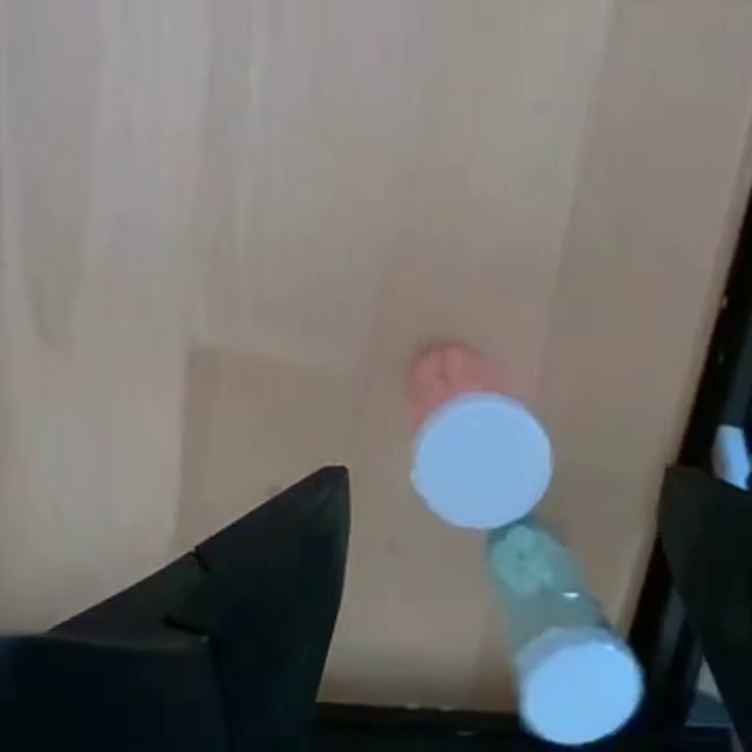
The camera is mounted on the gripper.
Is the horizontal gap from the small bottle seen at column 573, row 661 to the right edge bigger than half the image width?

No.

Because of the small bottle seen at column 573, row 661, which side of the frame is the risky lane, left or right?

Right.

